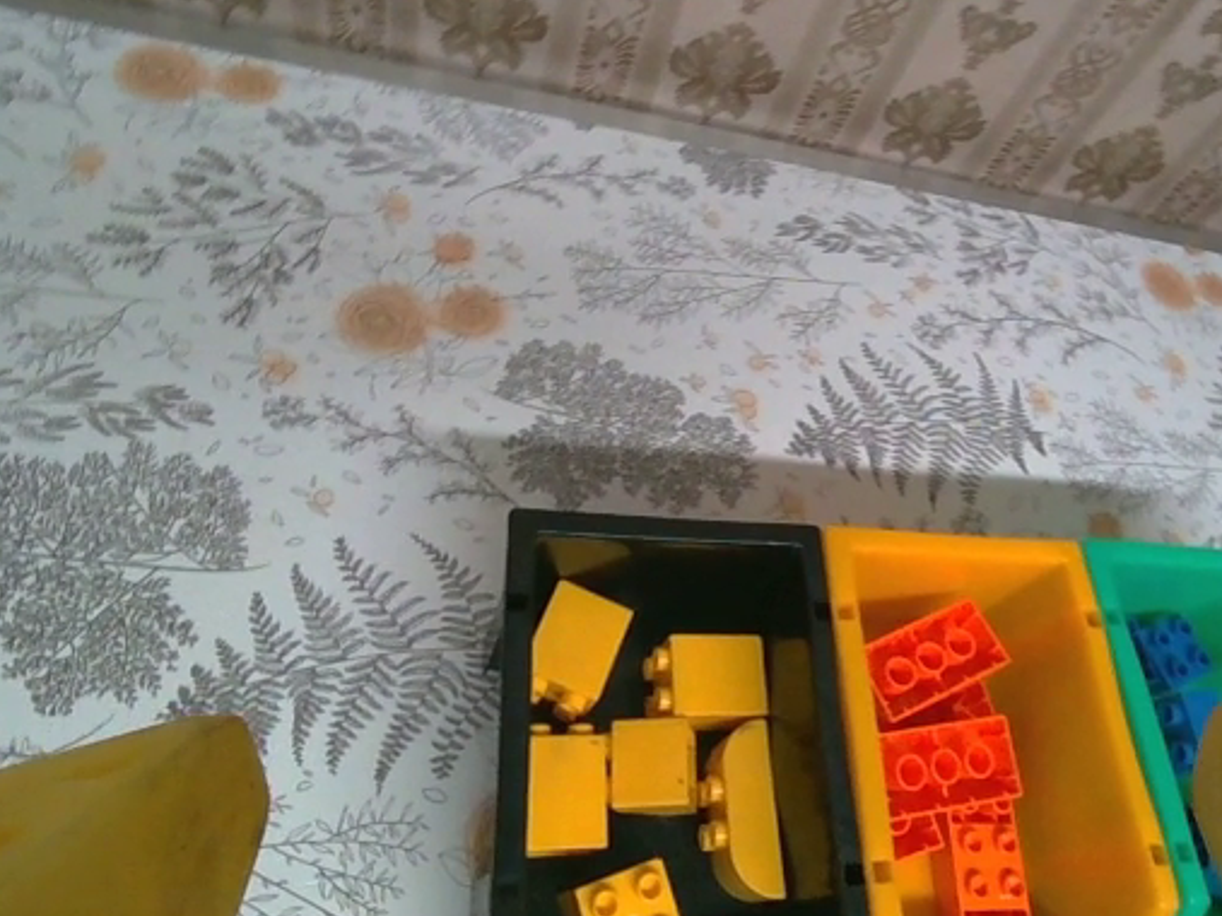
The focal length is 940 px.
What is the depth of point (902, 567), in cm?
38.2
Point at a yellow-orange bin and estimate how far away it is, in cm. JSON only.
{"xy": [1100, 878], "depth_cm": 35.8}
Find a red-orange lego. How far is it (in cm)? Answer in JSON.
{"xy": [950, 649], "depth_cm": 39.4}
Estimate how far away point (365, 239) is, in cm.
46.2
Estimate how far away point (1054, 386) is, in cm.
55.1
